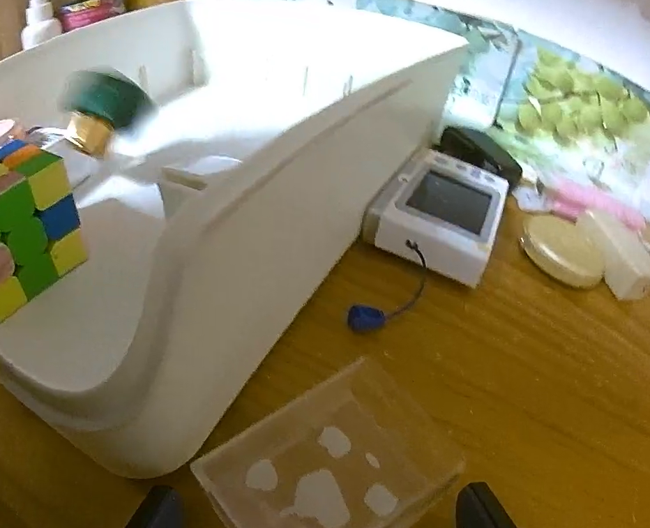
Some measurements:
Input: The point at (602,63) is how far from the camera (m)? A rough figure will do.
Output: around 0.29 m
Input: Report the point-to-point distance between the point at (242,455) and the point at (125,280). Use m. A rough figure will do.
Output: around 0.10 m
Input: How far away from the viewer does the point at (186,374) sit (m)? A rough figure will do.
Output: around 0.09 m
